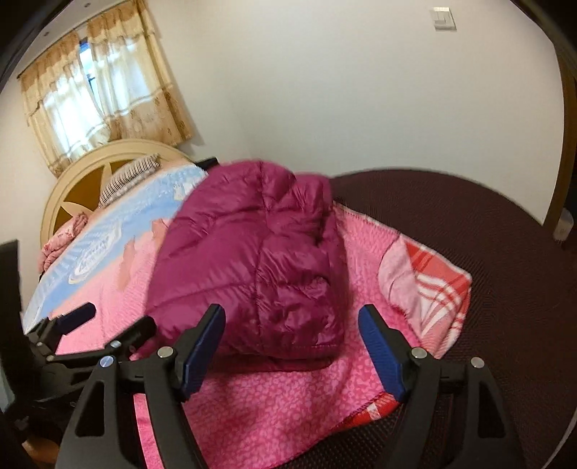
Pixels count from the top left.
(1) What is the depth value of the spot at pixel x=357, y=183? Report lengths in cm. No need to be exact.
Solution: About 41 centimeters
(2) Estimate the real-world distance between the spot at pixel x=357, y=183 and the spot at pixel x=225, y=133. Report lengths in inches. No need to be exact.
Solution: About 78 inches
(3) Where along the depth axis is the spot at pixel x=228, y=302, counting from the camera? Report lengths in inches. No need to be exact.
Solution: About 7 inches
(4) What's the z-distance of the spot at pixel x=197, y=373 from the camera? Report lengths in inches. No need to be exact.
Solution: About 3 inches
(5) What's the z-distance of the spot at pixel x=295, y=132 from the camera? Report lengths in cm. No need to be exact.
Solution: About 144 centimeters
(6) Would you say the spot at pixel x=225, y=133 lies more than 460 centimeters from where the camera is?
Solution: No
